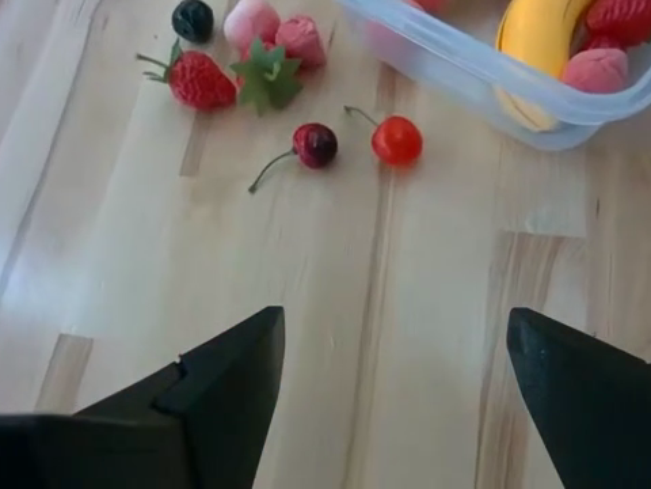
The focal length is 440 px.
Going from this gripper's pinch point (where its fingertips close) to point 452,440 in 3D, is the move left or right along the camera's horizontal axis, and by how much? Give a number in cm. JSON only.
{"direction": "right", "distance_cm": 3.7}

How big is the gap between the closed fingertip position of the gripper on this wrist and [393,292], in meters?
0.103

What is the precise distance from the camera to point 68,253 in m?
0.259

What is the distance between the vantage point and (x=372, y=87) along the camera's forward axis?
0.816 feet

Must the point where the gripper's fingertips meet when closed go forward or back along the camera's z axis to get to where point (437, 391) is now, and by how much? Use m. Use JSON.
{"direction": "forward", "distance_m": 0.084}

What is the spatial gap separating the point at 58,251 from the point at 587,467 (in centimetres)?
27.5

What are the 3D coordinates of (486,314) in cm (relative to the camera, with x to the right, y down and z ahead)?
(7.4, 3.2, 19.7)

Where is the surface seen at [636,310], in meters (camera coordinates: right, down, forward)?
(0.138, 0.029, 0.184)

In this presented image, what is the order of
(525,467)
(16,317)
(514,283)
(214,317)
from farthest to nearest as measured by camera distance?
(16,317) → (214,317) → (514,283) → (525,467)

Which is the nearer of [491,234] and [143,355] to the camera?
[491,234]

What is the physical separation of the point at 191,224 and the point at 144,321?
0.184 feet

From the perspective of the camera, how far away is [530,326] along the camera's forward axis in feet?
0.296

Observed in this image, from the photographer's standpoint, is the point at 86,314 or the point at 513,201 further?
the point at 86,314

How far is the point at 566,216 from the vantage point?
0.203 m

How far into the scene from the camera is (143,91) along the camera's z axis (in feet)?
0.935

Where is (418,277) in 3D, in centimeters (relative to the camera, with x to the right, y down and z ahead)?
(4.5, 1.6, 21.0)

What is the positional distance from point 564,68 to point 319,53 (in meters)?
0.130

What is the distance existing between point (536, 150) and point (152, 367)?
0.223 m

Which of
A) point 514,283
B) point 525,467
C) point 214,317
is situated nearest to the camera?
point 525,467

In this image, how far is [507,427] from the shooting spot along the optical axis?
181mm

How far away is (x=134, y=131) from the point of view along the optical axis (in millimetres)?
276

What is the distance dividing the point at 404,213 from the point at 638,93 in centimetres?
10.9

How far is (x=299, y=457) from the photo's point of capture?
0.645 feet

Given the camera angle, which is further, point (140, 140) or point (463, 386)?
point (140, 140)

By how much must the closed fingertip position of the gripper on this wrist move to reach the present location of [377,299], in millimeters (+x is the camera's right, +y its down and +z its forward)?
(7, 7, 102)

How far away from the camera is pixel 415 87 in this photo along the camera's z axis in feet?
0.796

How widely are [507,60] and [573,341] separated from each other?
0.404ft
